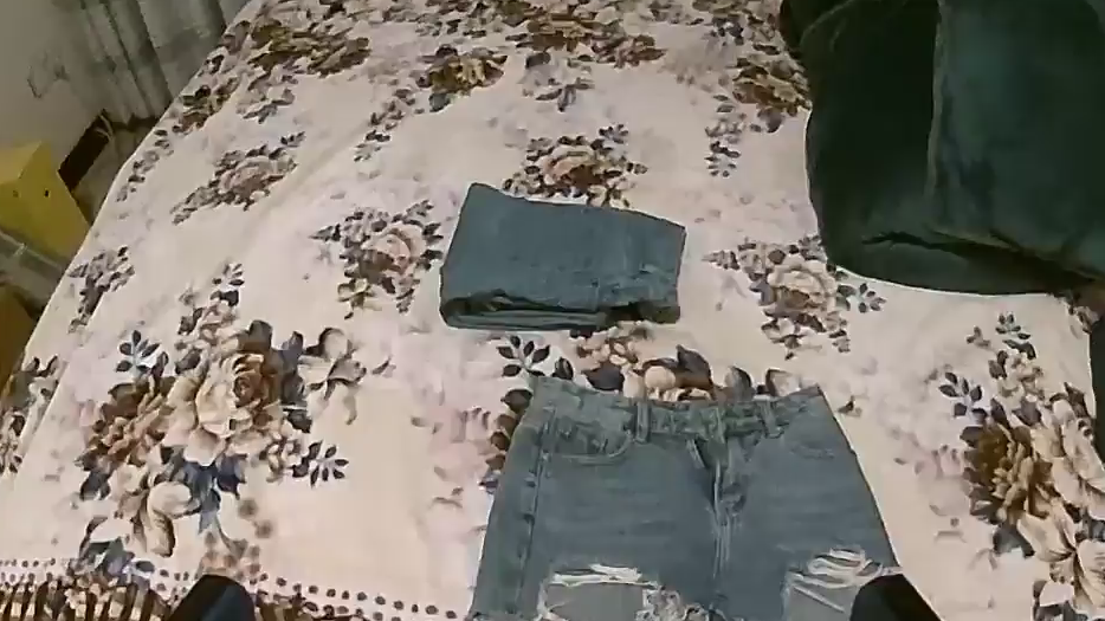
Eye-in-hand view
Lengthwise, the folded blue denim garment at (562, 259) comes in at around 33.2 cm.
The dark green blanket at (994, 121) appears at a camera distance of 88.1 cm.
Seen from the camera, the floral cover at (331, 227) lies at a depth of 112.8 cm.
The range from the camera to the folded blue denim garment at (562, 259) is 102.0 cm.
